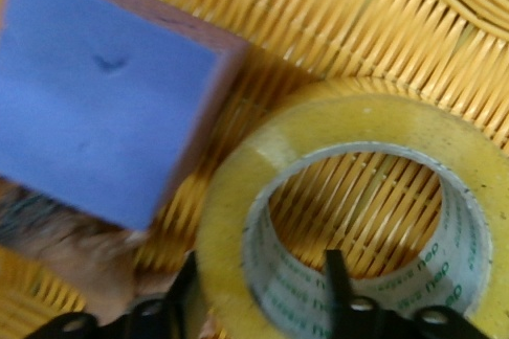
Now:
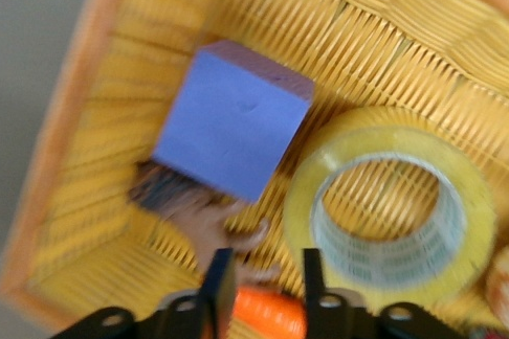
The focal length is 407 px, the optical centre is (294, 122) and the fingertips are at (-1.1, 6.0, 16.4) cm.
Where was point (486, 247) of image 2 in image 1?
out of view
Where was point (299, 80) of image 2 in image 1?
[218, 33]
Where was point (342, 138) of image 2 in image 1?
[283, 120]
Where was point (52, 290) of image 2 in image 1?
out of view
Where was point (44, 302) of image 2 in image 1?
out of view
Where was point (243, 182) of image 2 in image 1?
[118, 194]
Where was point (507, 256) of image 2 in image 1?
out of view
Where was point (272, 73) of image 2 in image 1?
[166, 16]
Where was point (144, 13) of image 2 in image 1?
out of view
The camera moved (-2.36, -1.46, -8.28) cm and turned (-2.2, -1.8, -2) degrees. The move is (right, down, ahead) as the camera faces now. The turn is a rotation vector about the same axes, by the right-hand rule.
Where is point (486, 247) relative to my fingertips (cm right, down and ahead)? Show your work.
Same point in image 1: out of view, so can't triangulate
Depth ≈ 21.1 cm
Right of the camera ≈ 10.1 cm
Down from the camera ≈ 6.6 cm
From the fingertips = (right, down, depth) - fingertips = (10.1, 6.6, 21.1) - (-1.1, 6.0, 16.4) = (11.2, 0.6, 4.7) cm
Would the fingertips close on that exact spot? no
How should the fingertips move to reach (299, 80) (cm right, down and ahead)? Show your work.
Same point in image 1: (218, 33)
Lens distortion: small
With the camera's turn undone = (218, 33) rotated by (2.2, 1.8, 2) degrees = (234, 15)
Shift in x = 234 - 299 = -65 px
Pixels from centre = 234 - 294 = -60 px
Depth = (focal length × move right - pixels from centre × move ahead) / shift = (407 × (-2.36) - (-60) × (-8.28)) / (-65) = (-960.52 - 496.8) / (-65) = -1457.32 / (-65) = 22.4 cm
Right of the camera = (x - centre x) × depth / focal length = (299 - 294) × 22.4 / 407 = 0.3 cm
Down from the camera = (y - centre y) × depth / focal length = (80 - 122) × 22.4 / 407 = -2.3 cm
From the fingertips = (right, down, depth) - fingertips = (0.3, -2.3, 22.4) - (-1.1, 6.0, 16.4) = (1.4, -8.3, 6.0) cm
Would the fingertips close on that exact spot? no
